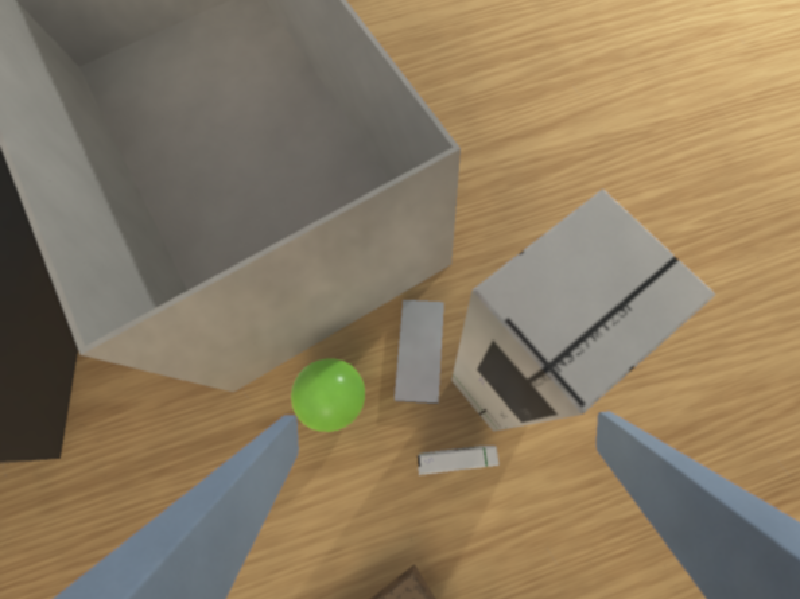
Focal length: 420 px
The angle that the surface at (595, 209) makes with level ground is 0°.
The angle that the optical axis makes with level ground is 71°.
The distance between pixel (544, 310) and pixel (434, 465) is 13.2 centimetres.
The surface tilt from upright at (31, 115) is 0°.
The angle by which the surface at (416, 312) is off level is 0°.
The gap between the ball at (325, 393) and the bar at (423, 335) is 1.9 centimetres.
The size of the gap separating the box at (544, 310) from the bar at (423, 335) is 0.8 centimetres.
